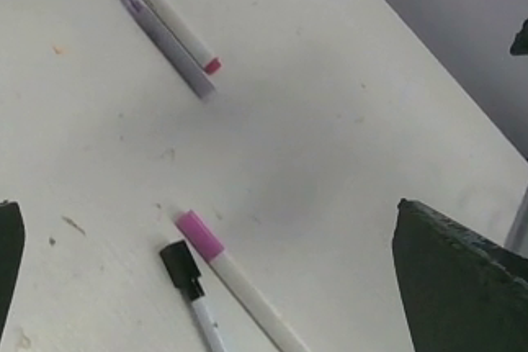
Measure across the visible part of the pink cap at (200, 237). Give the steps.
Physical span ≈ 3.1 cm
Edge pixels: (181, 214), (216, 256)
Span in the image = sqrt((216 - 181)^2 + (256 - 214)^2) = 55 px
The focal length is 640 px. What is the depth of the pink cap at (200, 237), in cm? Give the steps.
Depth = focal length * physical span / span in the image = 640 * 3.1 / 55 = 36.1 cm
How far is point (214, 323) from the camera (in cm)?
34.6
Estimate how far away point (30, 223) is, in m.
0.327
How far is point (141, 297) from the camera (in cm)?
34.0
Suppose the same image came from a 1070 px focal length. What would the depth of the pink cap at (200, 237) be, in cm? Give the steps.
Depth = focal length * physical span / span in the image = 1070 * 3.1 / 55 = 60.3 cm
